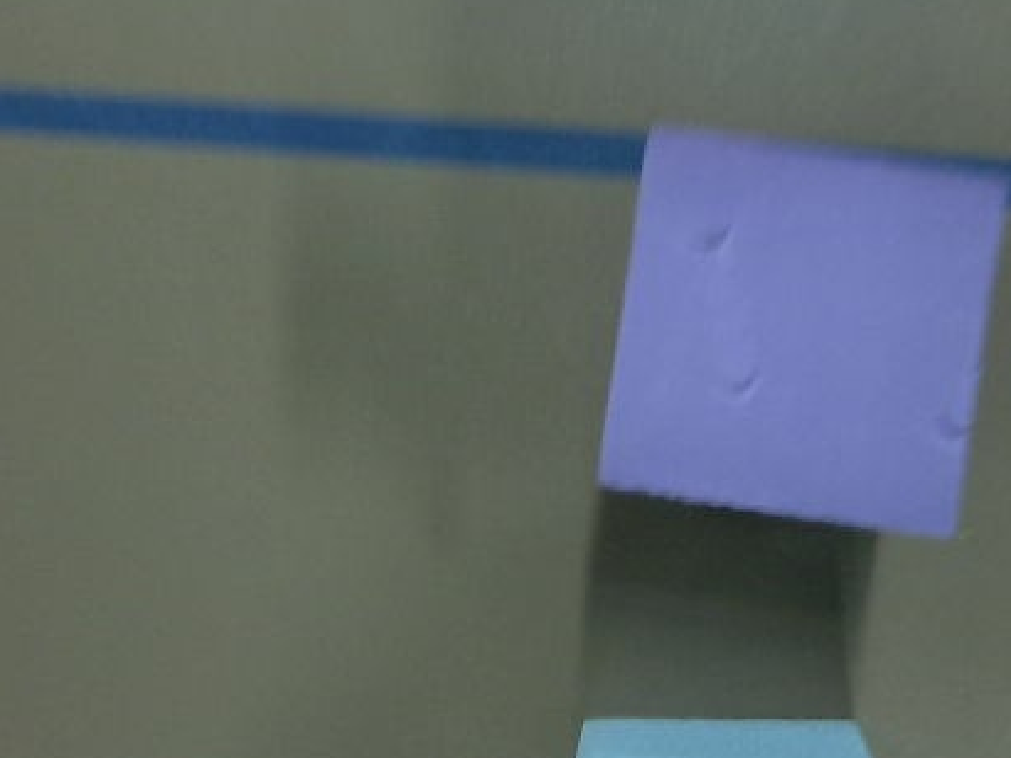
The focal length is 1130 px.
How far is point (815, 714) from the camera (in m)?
0.249
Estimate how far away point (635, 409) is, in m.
0.191
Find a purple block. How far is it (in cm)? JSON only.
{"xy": [808, 291], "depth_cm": 19.0}
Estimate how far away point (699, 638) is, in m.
0.250
